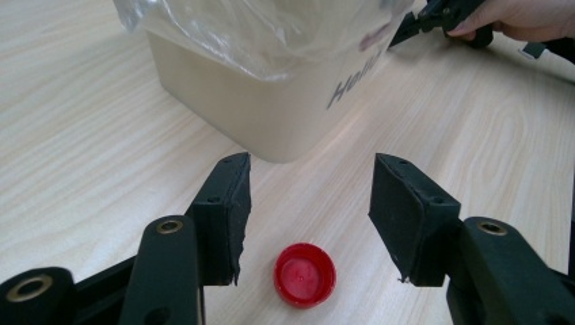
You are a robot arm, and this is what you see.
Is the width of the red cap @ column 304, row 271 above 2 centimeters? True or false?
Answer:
true
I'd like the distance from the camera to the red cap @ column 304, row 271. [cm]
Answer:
16.6
